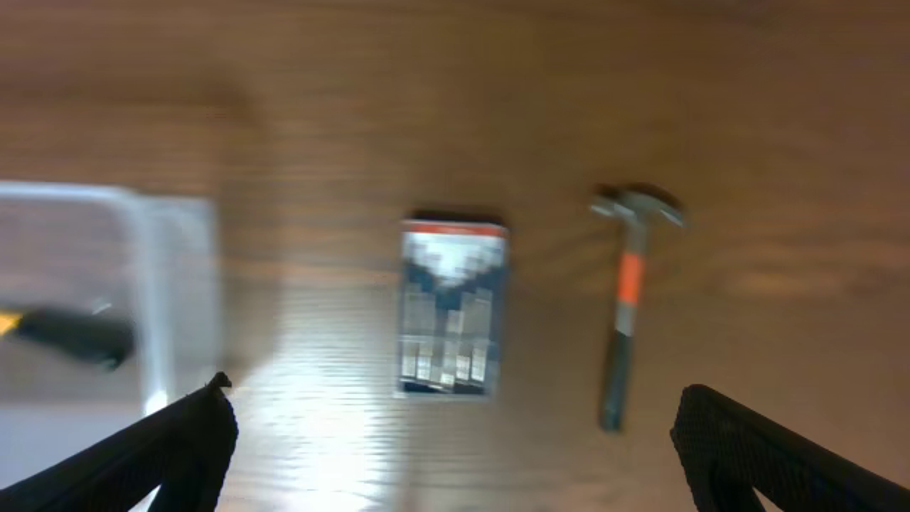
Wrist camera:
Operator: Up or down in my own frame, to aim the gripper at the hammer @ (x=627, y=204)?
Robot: Down.
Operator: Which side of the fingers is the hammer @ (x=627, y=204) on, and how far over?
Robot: Right: 12.4 centimetres.
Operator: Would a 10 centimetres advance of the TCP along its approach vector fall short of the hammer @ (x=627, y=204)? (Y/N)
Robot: Y.
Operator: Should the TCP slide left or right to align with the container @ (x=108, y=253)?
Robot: Left.
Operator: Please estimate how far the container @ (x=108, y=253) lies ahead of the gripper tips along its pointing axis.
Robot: 22.5 centimetres.
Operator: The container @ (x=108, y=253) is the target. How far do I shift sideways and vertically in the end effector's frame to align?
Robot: Left: 24.7 centimetres; down: 6.5 centimetres.
